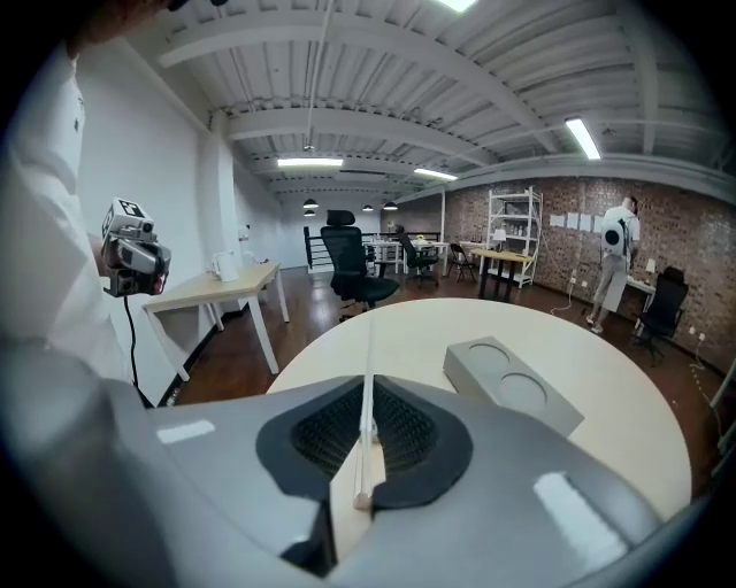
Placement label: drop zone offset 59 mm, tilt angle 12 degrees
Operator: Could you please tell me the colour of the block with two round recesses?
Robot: Grey
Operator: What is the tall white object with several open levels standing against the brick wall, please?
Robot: A shelving unit
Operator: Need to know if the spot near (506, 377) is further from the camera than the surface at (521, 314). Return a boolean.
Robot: false
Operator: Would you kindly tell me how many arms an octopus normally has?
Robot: Eight
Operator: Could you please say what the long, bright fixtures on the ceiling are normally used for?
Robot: Lighting the room
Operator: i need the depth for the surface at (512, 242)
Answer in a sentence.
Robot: Relative to the camera, the surface at (512, 242) sits at a depth of 317 centimetres.
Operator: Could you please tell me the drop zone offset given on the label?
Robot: 59 mm
